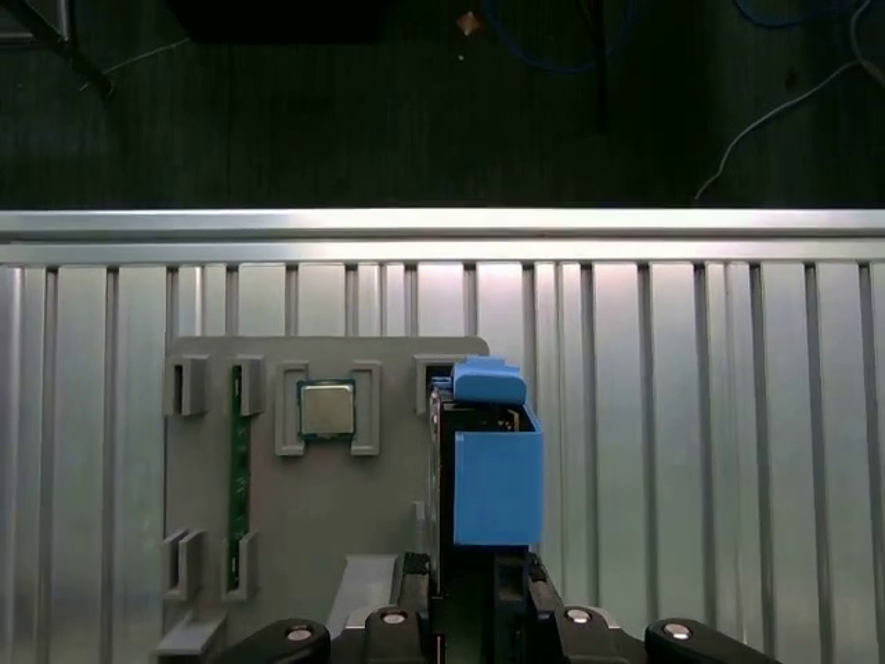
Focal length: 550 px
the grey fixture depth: 0.350 metres
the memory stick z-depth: 0.334 metres
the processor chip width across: 0.034 metres
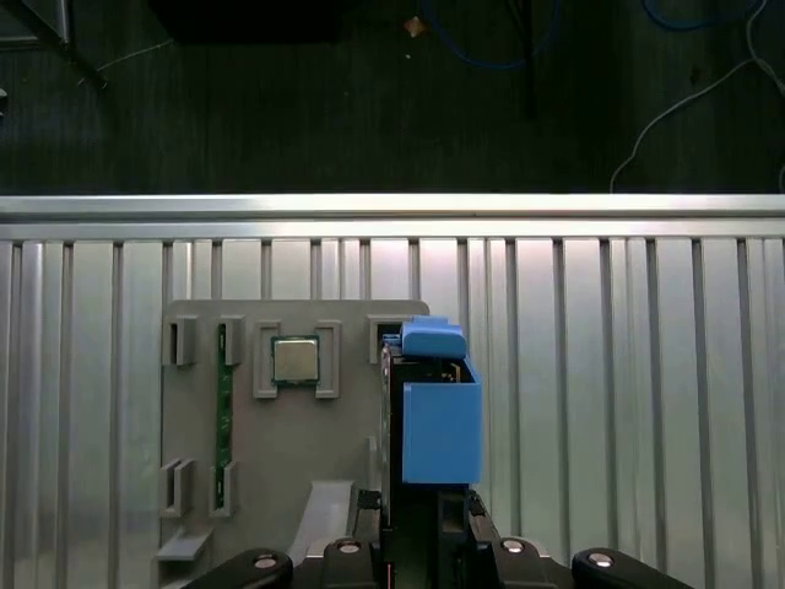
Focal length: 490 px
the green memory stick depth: 0.359 metres
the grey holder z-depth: 0.374 metres
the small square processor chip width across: 0.032 metres
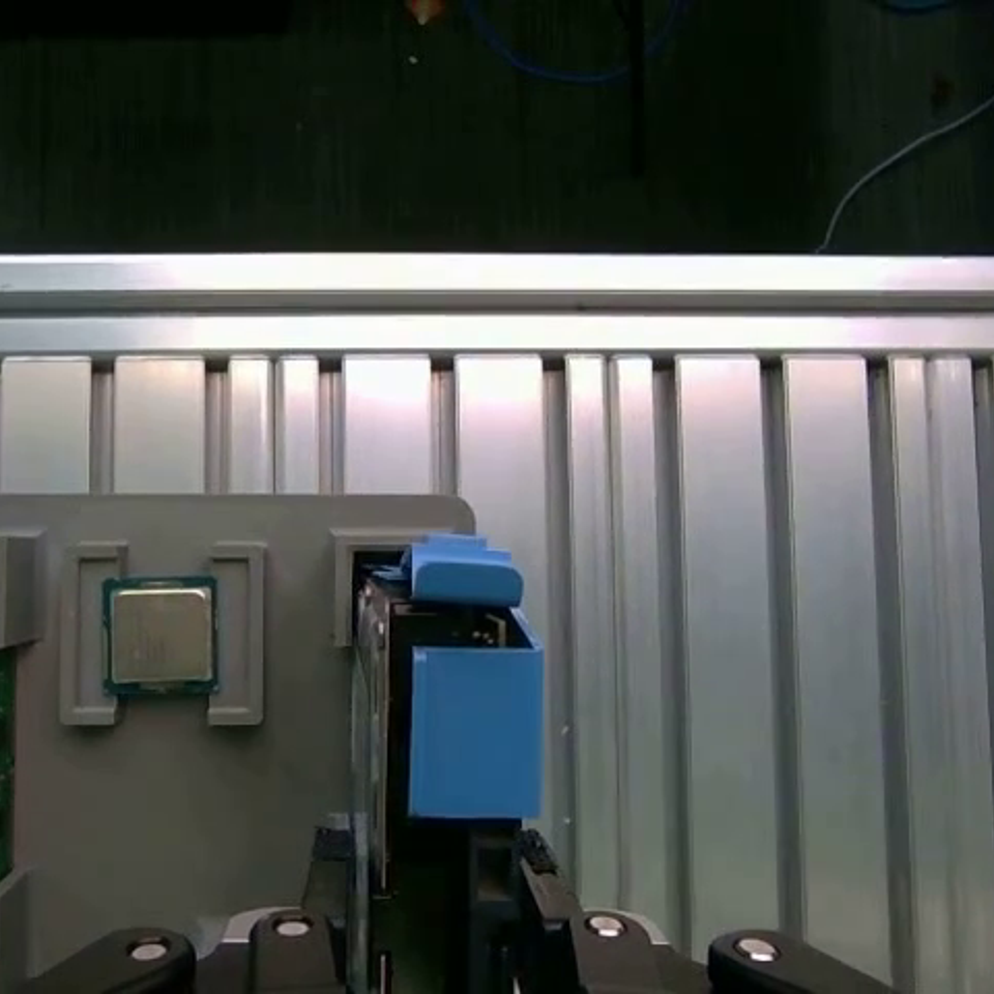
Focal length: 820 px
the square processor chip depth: 0.260 metres
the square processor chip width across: 0.036 metres
